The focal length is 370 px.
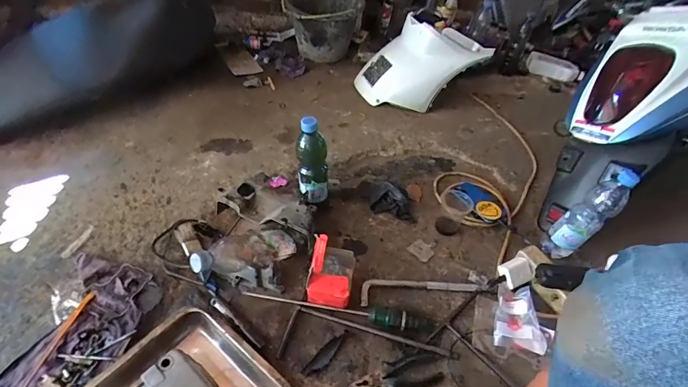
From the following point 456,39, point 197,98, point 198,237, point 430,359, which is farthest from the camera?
point 197,98

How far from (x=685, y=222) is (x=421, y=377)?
0.682m

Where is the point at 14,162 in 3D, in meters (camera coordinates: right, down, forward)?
(-0.850, -0.080, 0.954)

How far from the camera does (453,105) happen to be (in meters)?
1.233

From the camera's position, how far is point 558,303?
73.0cm

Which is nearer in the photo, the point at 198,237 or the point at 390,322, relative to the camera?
the point at 390,322

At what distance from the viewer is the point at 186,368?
56.5 centimetres

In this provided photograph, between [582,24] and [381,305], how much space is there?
1.703 metres

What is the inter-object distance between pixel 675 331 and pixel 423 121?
999mm

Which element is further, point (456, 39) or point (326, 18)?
point (326, 18)

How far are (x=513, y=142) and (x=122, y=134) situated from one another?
115.0 centimetres

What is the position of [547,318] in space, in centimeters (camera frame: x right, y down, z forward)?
(37.9, 23.3, 68.8)

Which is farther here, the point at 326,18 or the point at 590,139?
the point at 326,18

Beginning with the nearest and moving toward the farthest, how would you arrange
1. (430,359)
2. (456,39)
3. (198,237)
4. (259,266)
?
(430,359)
(259,266)
(198,237)
(456,39)

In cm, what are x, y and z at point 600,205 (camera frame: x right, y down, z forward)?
(51.9, 2.5, 74.8)

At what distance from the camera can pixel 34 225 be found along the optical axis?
0.811 metres

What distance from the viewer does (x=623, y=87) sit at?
795 mm

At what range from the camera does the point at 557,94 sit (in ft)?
4.752

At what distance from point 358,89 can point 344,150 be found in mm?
353

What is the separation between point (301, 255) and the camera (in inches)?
29.86

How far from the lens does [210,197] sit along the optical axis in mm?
862

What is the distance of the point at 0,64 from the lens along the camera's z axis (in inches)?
39.95

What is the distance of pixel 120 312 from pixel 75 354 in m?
0.086
